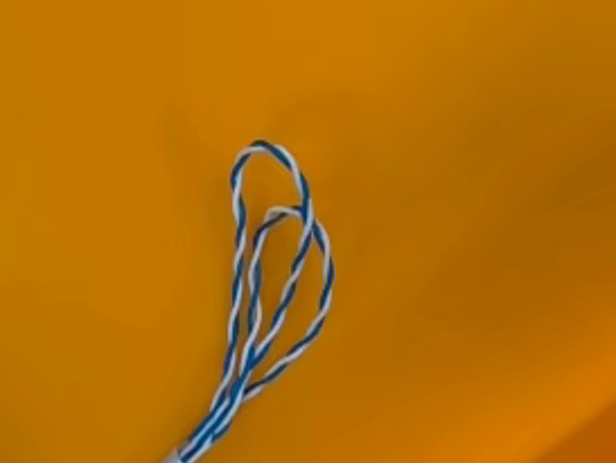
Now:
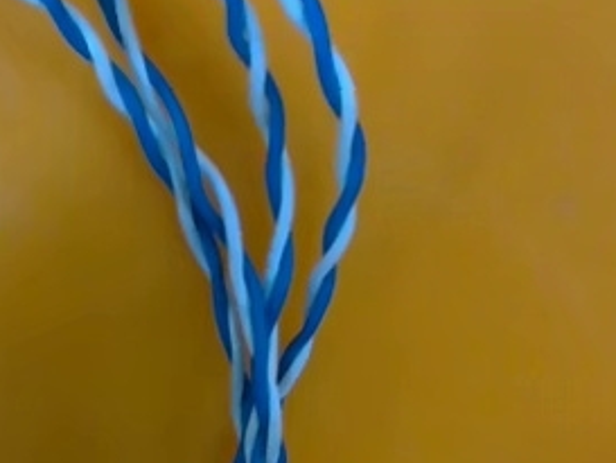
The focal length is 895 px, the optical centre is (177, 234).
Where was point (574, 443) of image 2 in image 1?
[474, 193]
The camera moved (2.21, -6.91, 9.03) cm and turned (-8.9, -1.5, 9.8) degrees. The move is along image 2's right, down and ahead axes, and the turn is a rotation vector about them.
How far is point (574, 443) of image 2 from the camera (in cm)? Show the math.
Same point in image 1: (474, 193)
Lens distortion: small
Corrected for the turn = (474, 193) rotated by (8.9, 1.5, -9.8) degrees = (484, -3)
Disparity in y = -3 − 443 = -446 px
Pixels from centre = -3 − 234 = -237 px
Depth = (focal length × move down − pixels from centre × move ahead) / disparity = (895 × (-6.91) − (-237) × 9.03) / (-446) = (-6184.45 − (-2140.11)) / (-446) = -4044.34 / (-446) = 9.1 cm
